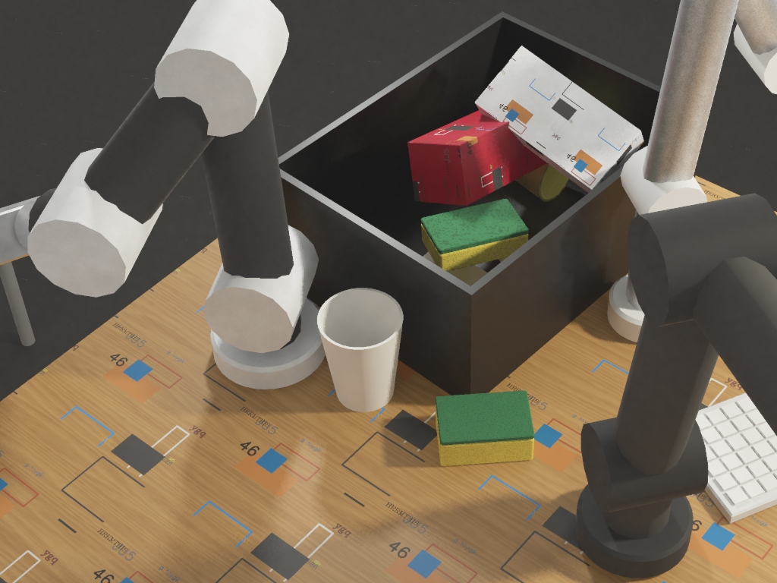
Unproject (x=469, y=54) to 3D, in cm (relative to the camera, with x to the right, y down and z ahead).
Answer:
(9.8, -28.9, 170.2)

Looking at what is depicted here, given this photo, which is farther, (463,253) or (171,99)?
(463,253)

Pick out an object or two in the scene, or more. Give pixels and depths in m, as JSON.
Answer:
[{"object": "sponge", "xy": [484, 428], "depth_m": 1.420}, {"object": "box", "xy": [467, 160], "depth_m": 1.513}]

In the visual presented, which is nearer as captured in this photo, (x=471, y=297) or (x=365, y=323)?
(x=471, y=297)

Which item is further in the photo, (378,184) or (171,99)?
(378,184)

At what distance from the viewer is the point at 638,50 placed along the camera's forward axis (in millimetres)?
3536

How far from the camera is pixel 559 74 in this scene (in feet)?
5.133

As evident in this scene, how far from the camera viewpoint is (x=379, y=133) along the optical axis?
5.381ft

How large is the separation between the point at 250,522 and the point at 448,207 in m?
0.513

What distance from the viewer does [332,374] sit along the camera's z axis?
1472mm

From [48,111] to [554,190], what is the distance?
6.642 ft

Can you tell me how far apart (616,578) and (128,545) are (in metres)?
0.477

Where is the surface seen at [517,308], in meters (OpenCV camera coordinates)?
(0.135, 0.018, 1.463)

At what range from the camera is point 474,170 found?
1525mm

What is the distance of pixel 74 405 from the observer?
151.5 cm

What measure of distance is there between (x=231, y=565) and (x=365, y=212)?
0.511m

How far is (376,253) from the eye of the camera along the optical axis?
57.42 inches

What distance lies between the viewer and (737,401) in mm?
1465
